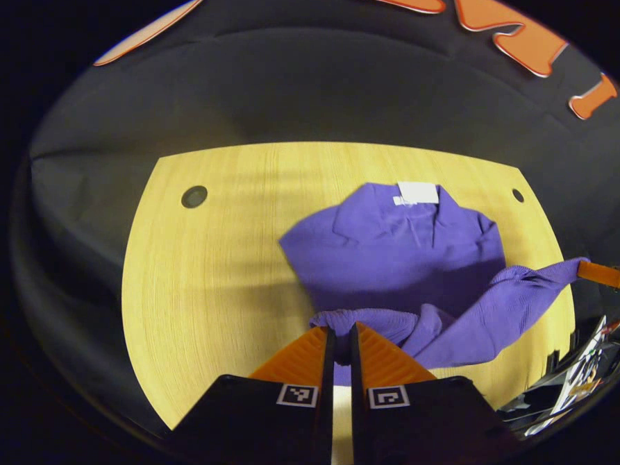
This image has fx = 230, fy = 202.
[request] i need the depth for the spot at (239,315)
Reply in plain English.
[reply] The camera sees the spot at (239,315) at a depth of 304 mm.
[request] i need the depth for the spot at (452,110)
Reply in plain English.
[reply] The camera sees the spot at (452,110) at a depth of 313 mm.
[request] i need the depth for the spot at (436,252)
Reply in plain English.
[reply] The camera sees the spot at (436,252) at a depth of 348 mm.
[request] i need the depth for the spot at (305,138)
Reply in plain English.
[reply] The camera sees the spot at (305,138) at a depth of 446 mm.
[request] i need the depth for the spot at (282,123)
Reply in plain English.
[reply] The camera sees the spot at (282,123) at a depth of 390 mm.
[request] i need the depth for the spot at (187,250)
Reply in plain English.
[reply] The camera sees the spot at (187,250) at a depth of 352 mm.
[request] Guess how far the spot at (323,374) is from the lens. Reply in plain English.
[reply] From where the picture was taken, the spot at (323,374) is about 82 mm away.
